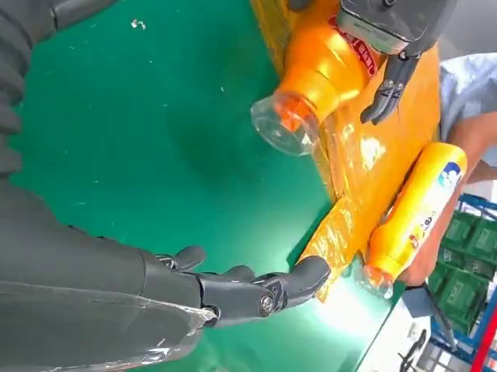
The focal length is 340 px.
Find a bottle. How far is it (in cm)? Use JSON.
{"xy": [397, 238], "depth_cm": 54.3}
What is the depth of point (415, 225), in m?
0.546
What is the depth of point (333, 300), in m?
0.568
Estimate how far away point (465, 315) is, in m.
2.520
